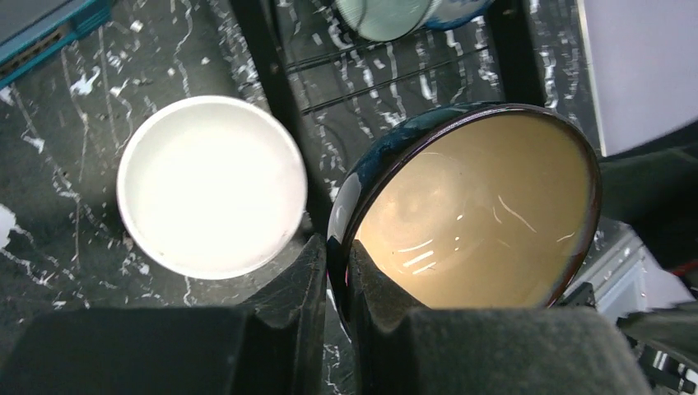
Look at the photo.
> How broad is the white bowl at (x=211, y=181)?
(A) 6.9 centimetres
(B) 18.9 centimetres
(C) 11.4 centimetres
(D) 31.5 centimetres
C
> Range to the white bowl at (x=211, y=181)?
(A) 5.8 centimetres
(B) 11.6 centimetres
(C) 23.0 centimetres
C
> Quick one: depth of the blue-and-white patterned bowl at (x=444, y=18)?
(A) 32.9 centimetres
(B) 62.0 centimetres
A
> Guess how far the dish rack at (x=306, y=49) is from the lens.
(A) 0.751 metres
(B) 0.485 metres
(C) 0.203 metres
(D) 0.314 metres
D
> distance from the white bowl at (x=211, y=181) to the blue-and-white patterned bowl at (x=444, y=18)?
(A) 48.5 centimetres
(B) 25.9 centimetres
B
